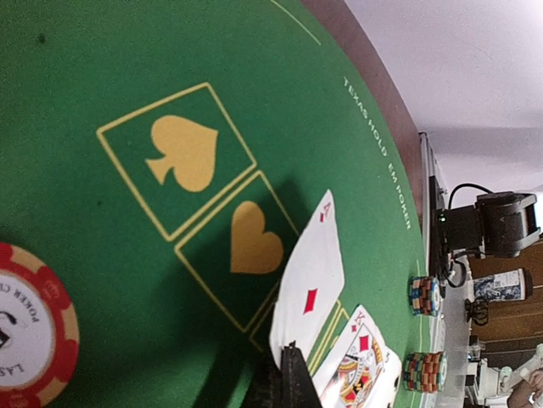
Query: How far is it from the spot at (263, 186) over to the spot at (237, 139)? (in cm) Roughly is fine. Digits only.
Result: 2
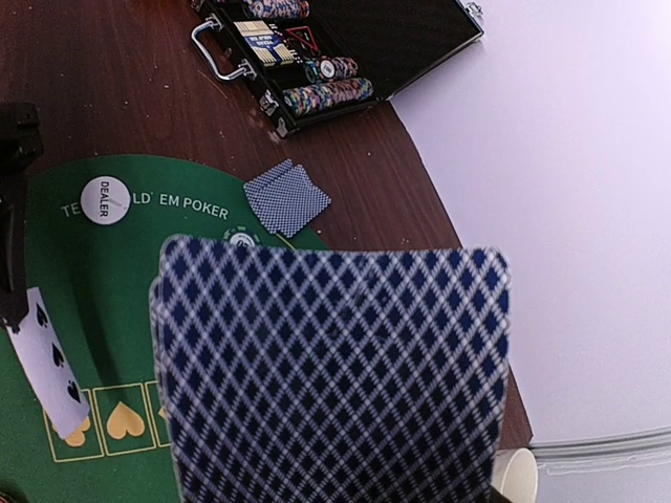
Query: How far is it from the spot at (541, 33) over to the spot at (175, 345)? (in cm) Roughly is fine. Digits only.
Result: 61
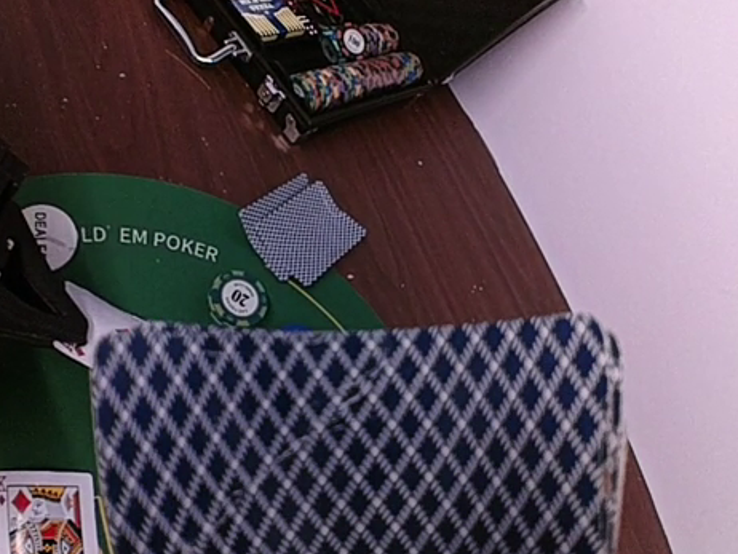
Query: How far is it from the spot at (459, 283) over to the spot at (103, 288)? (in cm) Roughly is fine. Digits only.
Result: 32
